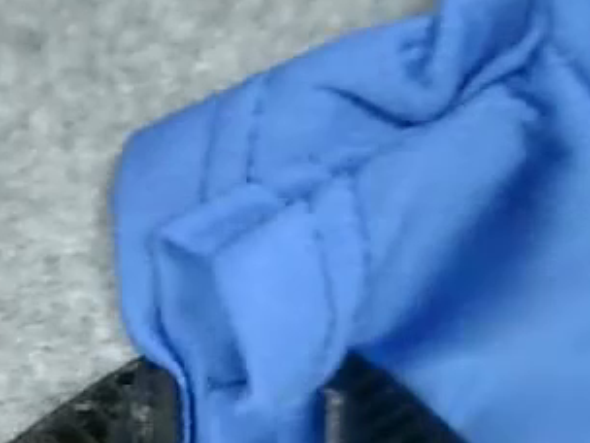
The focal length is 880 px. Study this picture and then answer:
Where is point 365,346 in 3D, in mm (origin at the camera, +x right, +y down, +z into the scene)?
(9, 16, 115)

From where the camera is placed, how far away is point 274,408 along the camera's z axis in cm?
11.5

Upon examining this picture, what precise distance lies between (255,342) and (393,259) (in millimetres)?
20

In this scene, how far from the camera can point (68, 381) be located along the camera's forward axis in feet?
0.386

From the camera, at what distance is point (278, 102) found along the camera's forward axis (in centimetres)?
10.2

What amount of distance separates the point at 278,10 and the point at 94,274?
0.040 m

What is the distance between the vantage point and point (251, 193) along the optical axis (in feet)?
0.344

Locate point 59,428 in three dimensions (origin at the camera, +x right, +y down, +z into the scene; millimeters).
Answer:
(-30, 26, 108)

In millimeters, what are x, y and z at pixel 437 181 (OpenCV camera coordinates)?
(17, -5, 106)

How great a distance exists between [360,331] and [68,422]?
39 mm

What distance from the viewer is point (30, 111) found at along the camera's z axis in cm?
10.3

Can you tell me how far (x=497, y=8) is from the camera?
99 mm

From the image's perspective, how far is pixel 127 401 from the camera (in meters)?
0.113

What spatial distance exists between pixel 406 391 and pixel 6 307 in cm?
5.3

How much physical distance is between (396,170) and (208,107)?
2.3cm

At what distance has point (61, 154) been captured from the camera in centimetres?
10.5

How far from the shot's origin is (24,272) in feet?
0.364

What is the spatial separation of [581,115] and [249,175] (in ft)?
0.125
